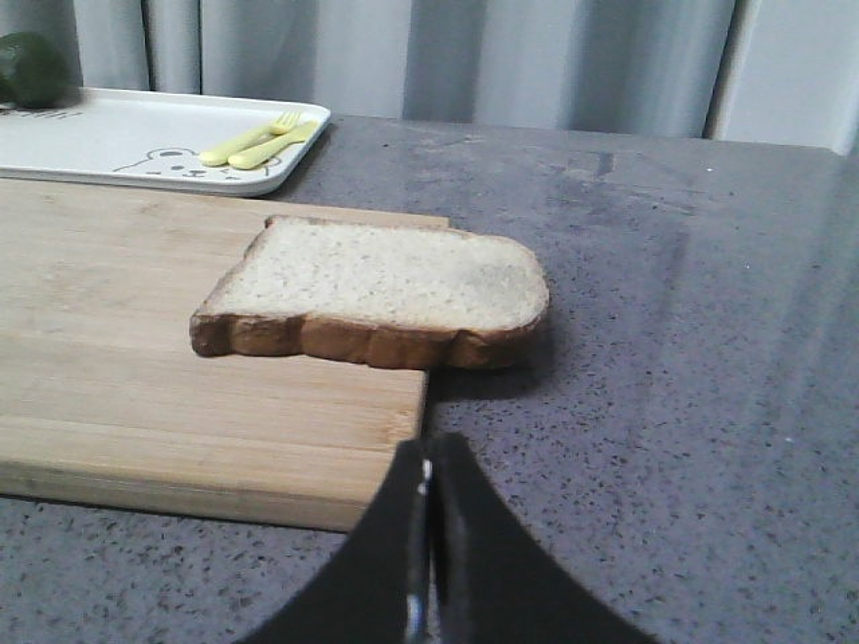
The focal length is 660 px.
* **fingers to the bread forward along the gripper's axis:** 162 mm
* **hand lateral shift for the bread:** Left 22 mm
